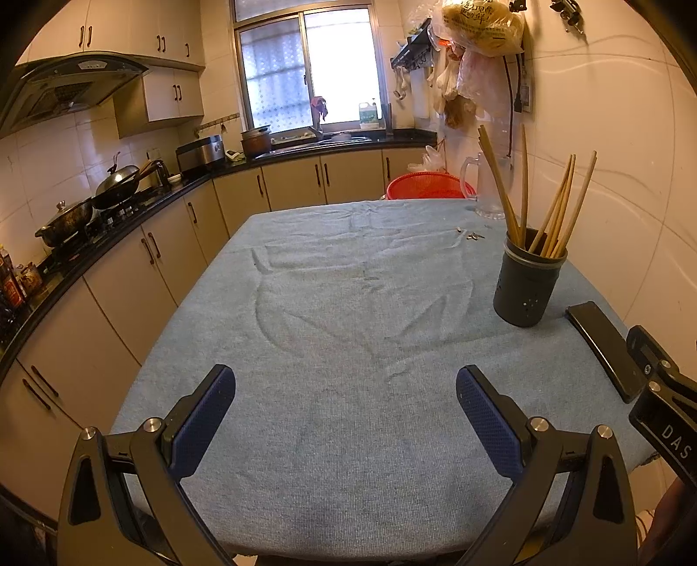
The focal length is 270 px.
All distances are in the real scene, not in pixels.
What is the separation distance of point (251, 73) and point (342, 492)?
8.358 feet

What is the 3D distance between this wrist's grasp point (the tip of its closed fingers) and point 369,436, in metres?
0.114

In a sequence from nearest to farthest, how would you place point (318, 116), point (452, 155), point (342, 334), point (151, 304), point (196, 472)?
1. point (196, 472)
2. point (342, 334)
3. point (151, 304)
4. point (452, 155)
5. point (318, 116)

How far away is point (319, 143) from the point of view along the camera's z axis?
1604 millimetres

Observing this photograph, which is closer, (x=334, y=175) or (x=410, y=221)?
(x=410, y=221)

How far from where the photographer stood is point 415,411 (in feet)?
0.707

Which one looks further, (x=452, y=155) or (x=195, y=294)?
(x=452, y=155)

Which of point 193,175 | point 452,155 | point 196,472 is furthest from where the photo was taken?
point 193,175

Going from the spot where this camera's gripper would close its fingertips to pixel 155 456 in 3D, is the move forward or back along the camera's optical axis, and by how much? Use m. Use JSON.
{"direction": "back", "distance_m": 0.081}

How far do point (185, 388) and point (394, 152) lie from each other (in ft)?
5.114

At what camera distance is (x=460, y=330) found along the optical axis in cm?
28.9

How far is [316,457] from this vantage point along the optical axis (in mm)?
186

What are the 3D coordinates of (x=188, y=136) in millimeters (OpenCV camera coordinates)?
(-1350, -1315, 1722)

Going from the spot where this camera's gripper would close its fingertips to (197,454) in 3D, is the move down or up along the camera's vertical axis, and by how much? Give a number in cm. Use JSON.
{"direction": "down", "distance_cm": 2.1}

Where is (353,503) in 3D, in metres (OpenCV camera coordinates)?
(0.006, 0.156, 0.151)

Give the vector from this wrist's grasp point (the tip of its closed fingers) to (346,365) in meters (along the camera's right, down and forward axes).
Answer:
(0.001, 0.043, 0.139)

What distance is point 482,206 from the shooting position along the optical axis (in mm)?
558

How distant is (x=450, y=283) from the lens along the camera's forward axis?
365mm

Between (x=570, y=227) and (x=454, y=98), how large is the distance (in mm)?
956

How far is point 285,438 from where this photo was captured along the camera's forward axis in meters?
0.203

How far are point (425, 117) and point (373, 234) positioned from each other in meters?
1.400

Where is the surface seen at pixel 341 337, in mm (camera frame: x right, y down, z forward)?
(-5, 54, 303)

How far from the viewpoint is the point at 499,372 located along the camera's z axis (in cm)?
23.4

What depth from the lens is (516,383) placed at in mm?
218

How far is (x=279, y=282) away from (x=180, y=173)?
1.751 metres

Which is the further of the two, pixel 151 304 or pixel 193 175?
pixel 193 175

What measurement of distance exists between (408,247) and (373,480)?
378mm
